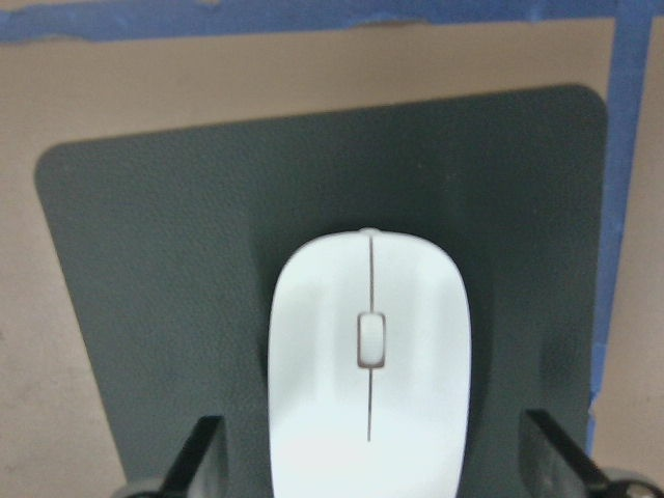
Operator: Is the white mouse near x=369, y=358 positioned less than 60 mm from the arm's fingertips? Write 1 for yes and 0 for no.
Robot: 1
